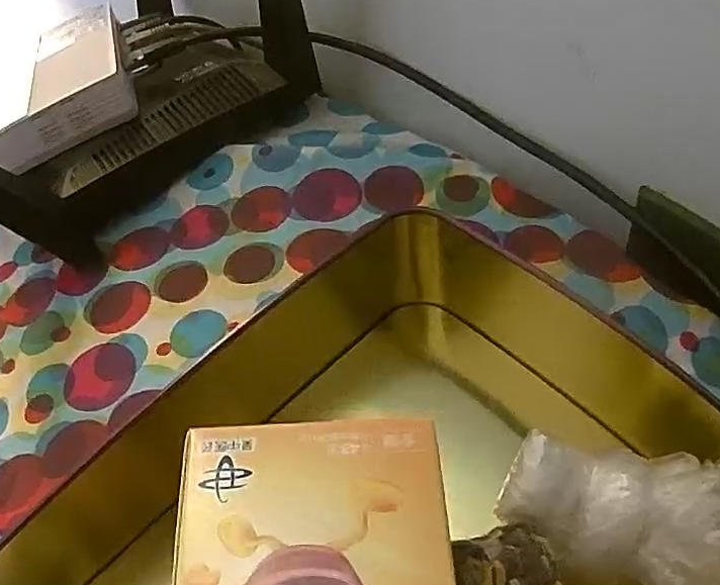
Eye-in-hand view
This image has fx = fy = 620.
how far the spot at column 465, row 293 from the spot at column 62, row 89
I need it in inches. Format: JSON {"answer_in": 8.4}
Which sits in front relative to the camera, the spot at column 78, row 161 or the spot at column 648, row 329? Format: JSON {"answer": "spot at column 648, row 329"}
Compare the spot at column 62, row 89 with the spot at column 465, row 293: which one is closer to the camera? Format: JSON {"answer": "spot at column 465, row 293"}
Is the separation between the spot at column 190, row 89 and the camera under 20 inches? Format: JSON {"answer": true}
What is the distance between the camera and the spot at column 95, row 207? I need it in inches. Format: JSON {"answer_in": 10.9}
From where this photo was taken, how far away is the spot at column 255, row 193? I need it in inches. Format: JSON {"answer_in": 11.3}
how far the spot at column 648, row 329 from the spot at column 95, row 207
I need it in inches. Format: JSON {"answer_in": 9.7}
